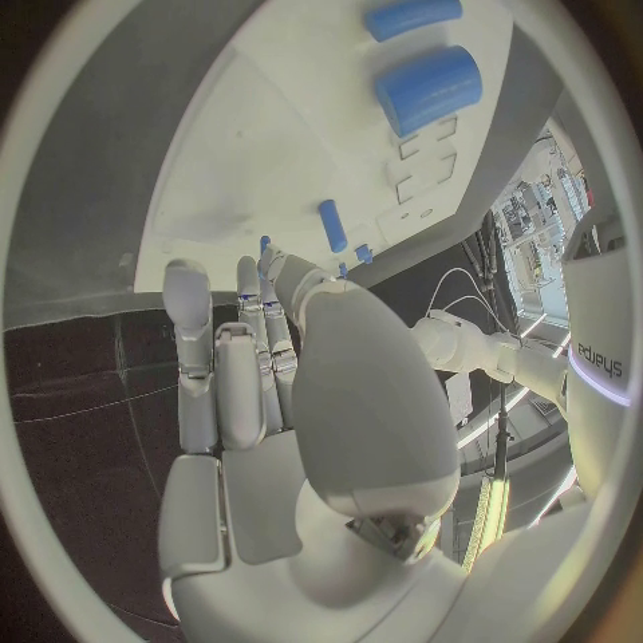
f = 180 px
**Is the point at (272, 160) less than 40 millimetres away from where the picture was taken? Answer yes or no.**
no

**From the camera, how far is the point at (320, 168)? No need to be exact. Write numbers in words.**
one hundred twenty-three millimetres

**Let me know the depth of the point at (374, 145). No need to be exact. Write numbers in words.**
one hundred thirteen millimetres

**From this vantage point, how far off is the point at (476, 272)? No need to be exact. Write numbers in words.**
five hundred eighty-two millimetres

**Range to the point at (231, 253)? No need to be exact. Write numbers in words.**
one hundred eighty-two millimetres

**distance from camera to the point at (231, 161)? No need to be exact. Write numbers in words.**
ninety-one millimetres

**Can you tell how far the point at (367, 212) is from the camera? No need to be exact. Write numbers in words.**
two hundred two millimetres

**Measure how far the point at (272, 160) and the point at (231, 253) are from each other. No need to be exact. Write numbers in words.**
one hundred five millimetres

